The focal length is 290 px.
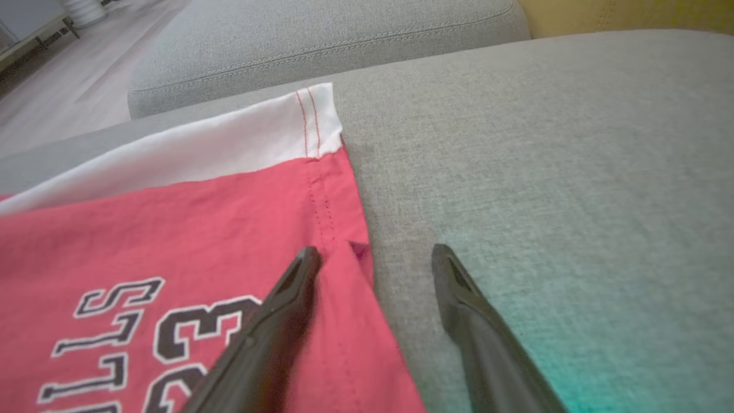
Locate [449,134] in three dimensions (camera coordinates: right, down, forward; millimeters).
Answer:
(40, -35, 143)

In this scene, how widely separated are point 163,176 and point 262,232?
6.3 cm

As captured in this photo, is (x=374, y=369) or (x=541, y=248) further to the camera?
(x=541, y=248)

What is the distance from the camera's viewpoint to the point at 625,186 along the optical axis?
0.108 metres

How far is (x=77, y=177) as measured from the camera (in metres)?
0.129

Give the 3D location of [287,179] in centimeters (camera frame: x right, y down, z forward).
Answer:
(-3.5, -1.2, 12.9)

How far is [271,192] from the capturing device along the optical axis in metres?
0.127

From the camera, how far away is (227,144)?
0.138 meters

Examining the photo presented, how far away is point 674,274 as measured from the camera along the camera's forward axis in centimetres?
8.4

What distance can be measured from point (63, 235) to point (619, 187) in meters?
0.222

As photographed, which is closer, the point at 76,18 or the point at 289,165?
the point at 289,165

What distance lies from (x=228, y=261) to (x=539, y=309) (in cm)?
10.6

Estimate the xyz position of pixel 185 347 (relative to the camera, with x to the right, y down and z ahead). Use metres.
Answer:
(-0.055, 0.043, 0.084)

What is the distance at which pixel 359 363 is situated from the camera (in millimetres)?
72

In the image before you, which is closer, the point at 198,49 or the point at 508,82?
the point at 508,82

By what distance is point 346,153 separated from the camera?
13.1 centimetres

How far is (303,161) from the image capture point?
0.132 m

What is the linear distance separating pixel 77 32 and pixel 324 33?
3.128 metres

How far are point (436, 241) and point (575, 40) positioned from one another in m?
0.215

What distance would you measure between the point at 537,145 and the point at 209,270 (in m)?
0.144

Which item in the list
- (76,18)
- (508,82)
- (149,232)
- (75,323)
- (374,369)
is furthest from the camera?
(76,18)

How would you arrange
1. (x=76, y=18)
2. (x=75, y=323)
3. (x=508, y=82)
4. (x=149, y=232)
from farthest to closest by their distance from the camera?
(x=76, y=18)
(x=508, y=82)
(x=149, y=232)
(x=75, y=323)

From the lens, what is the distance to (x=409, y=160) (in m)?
0.134
